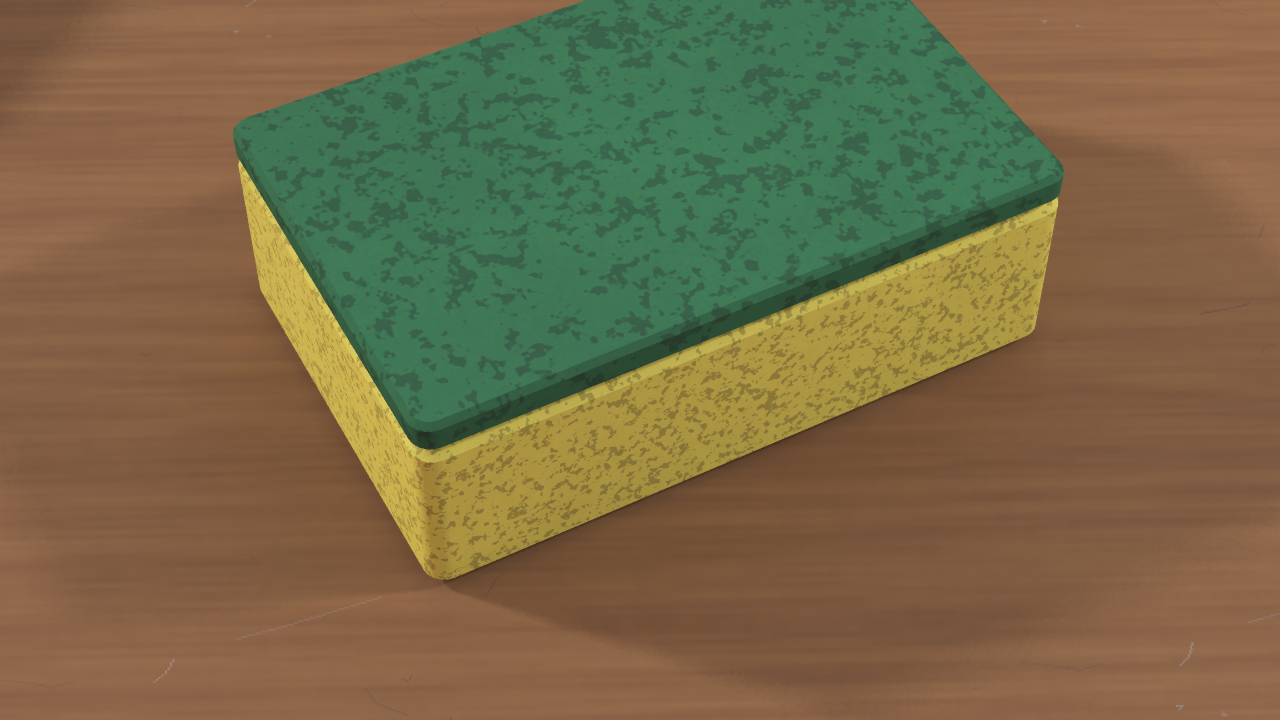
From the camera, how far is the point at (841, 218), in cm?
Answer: approx. 36.7 centimeters
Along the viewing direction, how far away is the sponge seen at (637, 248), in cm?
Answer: approx. 36.2 centimeters
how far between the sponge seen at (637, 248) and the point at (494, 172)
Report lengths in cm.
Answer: approx. 2.8 centimeters
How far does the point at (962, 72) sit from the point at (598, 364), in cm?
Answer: approx. 8.6 centimeters
